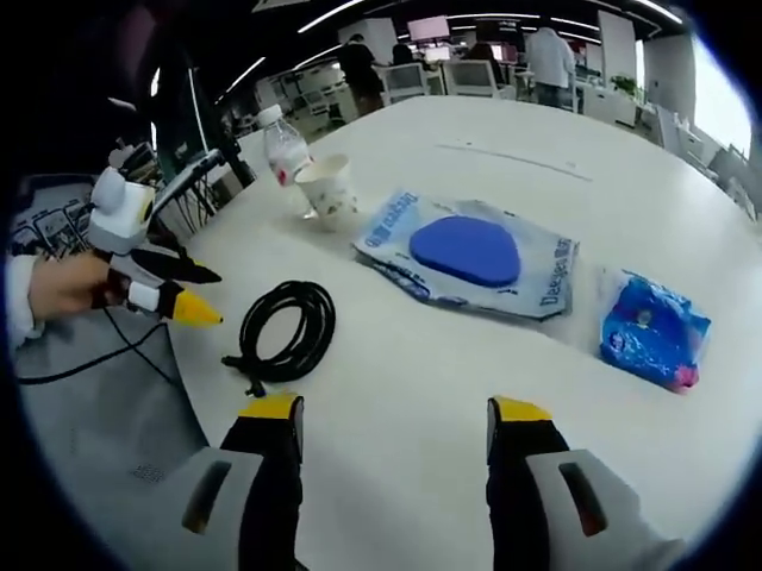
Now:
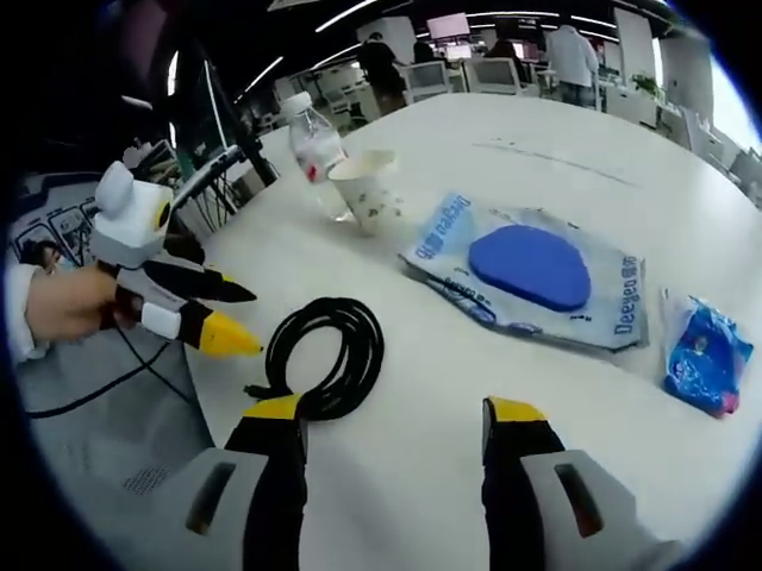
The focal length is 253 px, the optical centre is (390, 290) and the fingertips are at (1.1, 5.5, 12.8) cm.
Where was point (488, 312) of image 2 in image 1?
[423, 288]
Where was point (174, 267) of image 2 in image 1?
[155, 253]
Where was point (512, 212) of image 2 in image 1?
[453, 205]
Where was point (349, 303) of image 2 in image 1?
[309, 286]
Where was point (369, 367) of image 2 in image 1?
[322, 334]
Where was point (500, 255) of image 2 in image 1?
[438, 241]
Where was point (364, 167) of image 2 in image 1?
[326, 171]
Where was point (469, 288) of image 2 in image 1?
[407, 269]
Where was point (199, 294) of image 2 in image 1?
[175, 276]
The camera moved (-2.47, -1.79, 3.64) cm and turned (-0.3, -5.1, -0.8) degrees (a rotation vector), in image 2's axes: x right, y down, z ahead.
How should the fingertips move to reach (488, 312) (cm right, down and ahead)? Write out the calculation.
In image 1: (423, 288)
Lens distortion: too large to triangulate
Depth by eye ≈ 17.3 cm
Right of the camera ≈ 7.1 cm
Down from the camera ≈ 1.6 cm
From the fingertips = (right, down, depth) − fingertips = (7.1, 1.6, 17.3) − (1.1, 5.5, 12.8) = (6.0, -3.9, 4.5) cm
Is that point where the fingertips would close? no
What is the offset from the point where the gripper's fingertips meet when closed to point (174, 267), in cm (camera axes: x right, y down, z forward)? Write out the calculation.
In image 1: (155, 253)
Lens distortion: too large to triangulate
Depth by eye ≈ 17.3 cm
Right of the camera ≈ -20.5 cm
Down from the camera ≈ -2.3 cm
From the fingertips = (right, down, depth) − fingertips = (-20.5, -2.3, 17.3) − (1.1, 5.5, 12.8) = (-21.6, -7.8, 4.5) cm
Is that point where the fingertips would close? no
